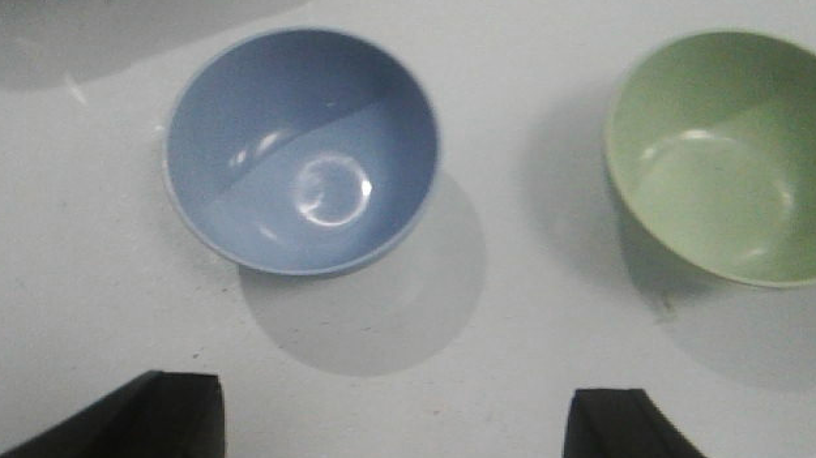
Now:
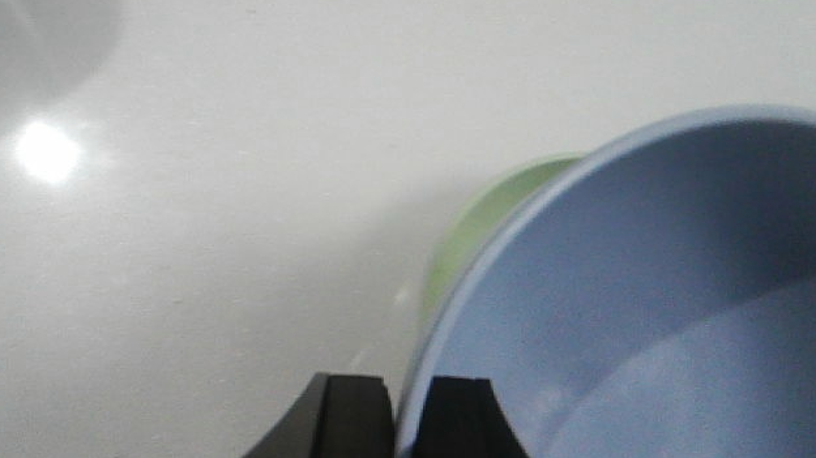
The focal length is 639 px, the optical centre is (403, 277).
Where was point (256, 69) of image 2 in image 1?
out of view
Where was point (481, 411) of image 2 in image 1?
on the gripper
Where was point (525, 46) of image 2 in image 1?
out of view
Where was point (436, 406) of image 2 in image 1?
on the gripper
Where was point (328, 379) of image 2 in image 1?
on the gripper
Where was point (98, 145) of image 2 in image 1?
[366, 19]
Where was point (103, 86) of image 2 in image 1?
out of view
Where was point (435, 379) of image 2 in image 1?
on the gripper
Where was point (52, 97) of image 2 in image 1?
out of view
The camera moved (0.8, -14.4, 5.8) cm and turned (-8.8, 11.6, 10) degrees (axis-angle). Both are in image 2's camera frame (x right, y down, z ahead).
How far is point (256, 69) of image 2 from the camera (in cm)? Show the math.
Match in image 1: out of view, so can't triangulate
Depth: about 31.5 cm
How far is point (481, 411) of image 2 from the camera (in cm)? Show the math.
Match in image 1: it moves with the camera, so can't triangulate
Depth: about 10.5 cm
